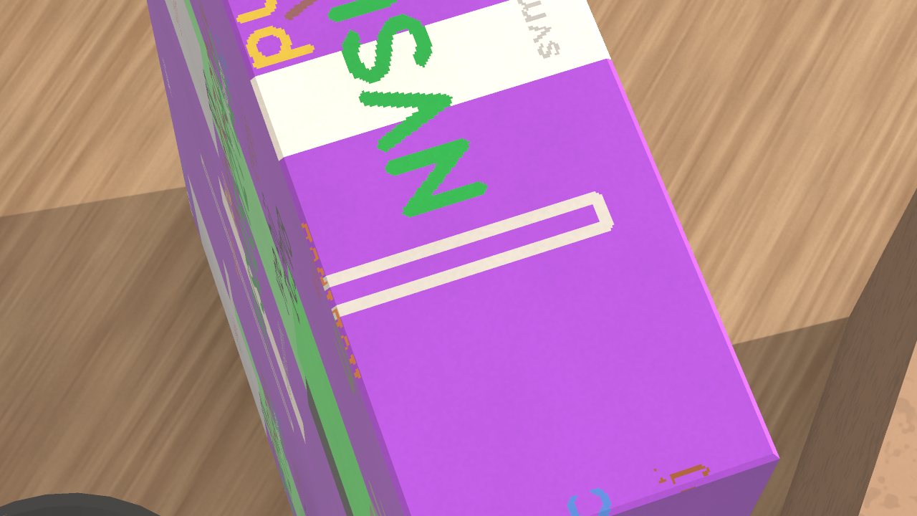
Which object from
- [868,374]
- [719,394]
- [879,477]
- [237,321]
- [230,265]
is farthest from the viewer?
[237,321]

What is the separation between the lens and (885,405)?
42.4cm

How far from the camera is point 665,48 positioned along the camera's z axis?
67.9 centimetres

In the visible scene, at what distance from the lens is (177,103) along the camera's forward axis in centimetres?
54.7

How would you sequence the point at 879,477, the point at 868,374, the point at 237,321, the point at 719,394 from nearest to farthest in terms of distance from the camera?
the point at 719,394
the point at 879,477
the point at 868,374
the point at 237,321

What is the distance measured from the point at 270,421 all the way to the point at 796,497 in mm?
138

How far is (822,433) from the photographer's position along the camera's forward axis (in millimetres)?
576

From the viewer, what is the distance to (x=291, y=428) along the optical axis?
0.500 meters

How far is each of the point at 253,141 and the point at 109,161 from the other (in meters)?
0.309

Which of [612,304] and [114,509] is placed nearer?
[612,304]

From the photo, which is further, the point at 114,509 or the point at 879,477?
the point at 114,509

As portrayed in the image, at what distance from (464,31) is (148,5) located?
21.7cm

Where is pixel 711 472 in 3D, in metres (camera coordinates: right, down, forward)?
(0.035, 0.030, 0.309)

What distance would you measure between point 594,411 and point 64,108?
385 mm

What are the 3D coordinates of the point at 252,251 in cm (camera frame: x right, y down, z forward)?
(-4.1, -0.1, 44.5)

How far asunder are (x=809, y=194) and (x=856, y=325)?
0.239 feet

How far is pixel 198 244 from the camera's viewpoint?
65.1cm

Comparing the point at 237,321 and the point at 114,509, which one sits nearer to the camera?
the point at 114,509

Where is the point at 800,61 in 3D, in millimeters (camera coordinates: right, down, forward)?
(104, -59, 679)

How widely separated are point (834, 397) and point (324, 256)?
288 mm

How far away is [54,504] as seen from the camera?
1.663ft

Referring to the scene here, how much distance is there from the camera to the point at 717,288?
0.650m

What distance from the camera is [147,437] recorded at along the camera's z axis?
62.8cm
